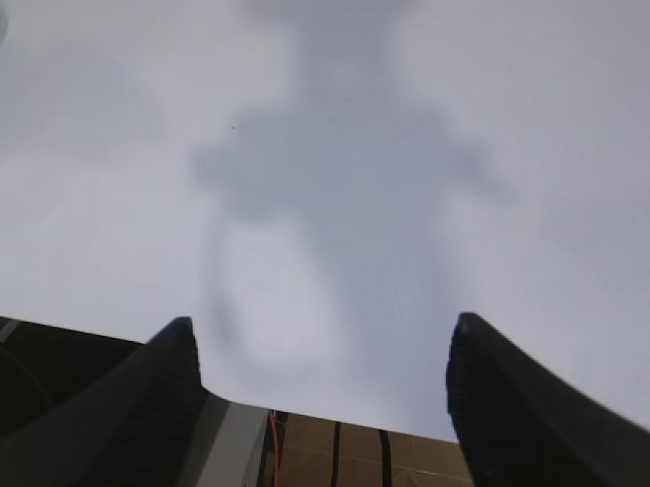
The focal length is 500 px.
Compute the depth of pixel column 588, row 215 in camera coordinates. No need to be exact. ~12 inches
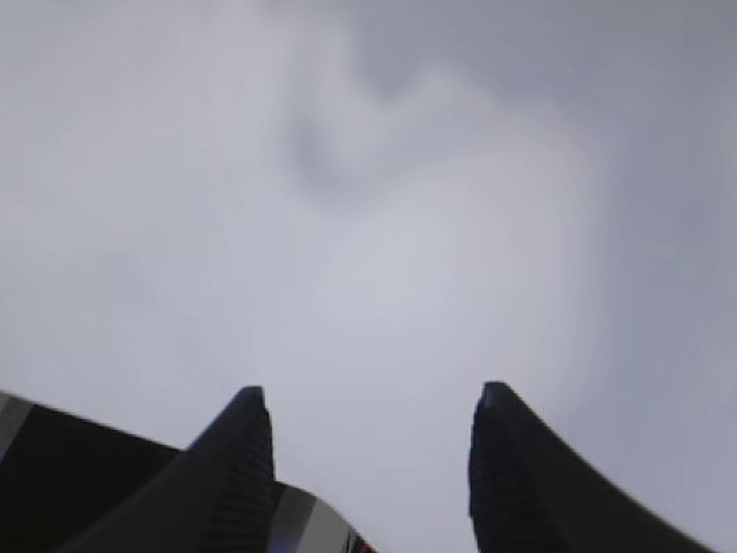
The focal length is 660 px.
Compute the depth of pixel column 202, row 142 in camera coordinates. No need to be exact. ~10 inches
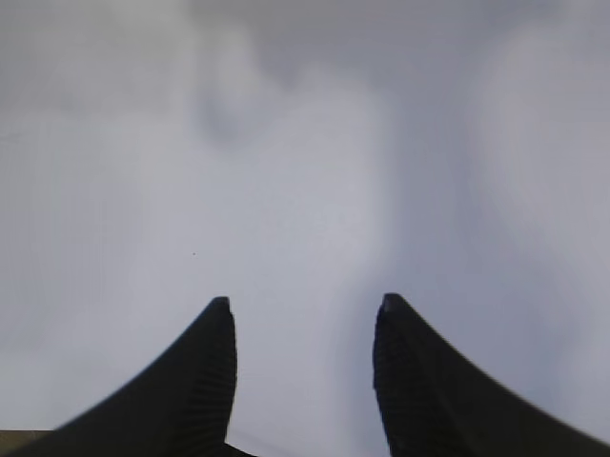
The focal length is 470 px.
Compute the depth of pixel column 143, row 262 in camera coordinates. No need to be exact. ~11 inches
